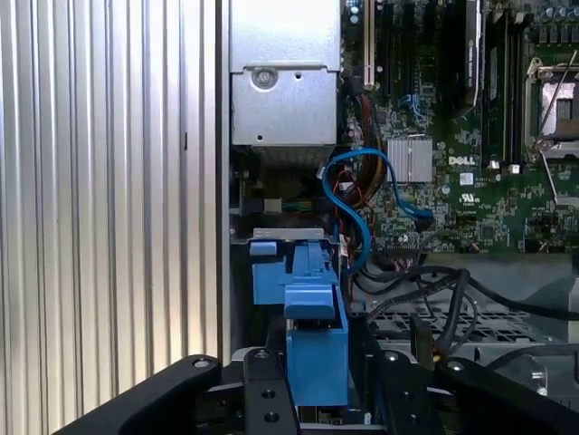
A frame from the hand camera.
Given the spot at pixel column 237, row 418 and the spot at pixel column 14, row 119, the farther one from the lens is the spot at pixel column 14, row 119.
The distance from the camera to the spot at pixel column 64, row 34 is 15 inches.
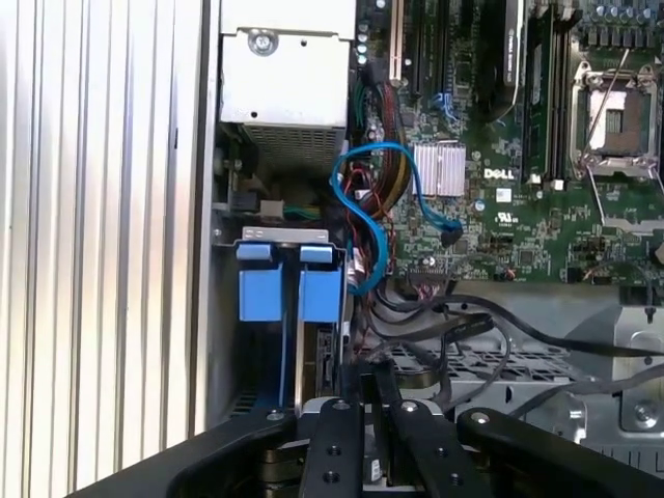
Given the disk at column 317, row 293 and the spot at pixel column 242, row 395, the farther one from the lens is the spot at pixel column 242, row 395.
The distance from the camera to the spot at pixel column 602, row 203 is 14 inches.
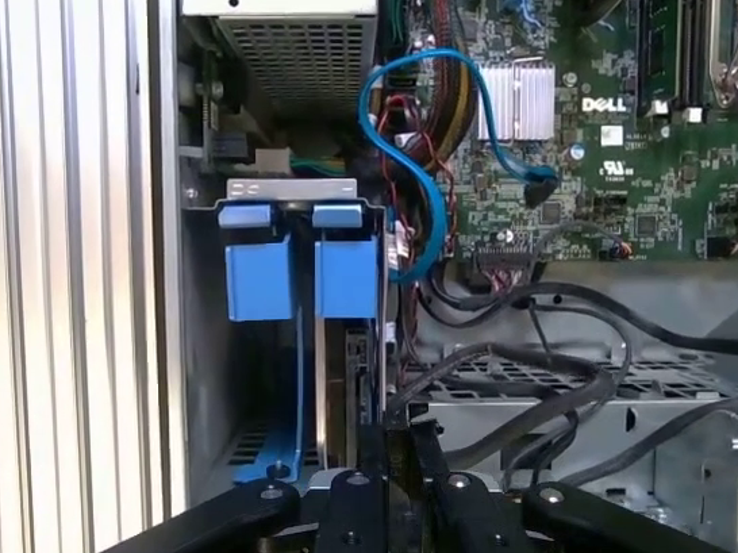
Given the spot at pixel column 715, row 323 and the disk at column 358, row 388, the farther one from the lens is the spot at pixel column 715, row 323.
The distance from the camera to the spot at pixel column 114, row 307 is 13 inches.
